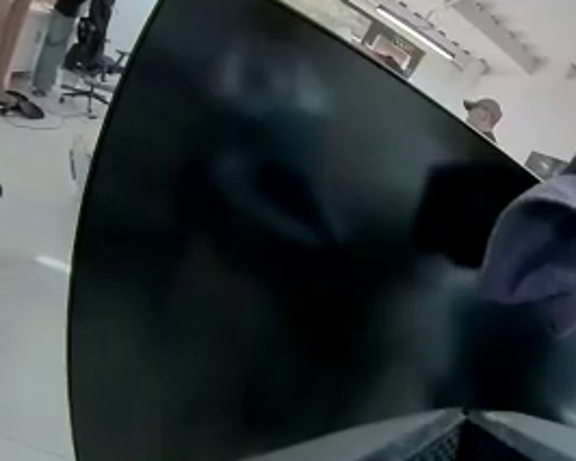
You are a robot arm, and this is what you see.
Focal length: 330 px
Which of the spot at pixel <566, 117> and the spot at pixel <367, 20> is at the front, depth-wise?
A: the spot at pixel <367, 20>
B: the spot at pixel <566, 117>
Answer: B
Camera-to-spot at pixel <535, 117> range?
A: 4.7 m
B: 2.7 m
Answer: B
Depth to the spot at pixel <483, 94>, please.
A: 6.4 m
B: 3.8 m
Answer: B
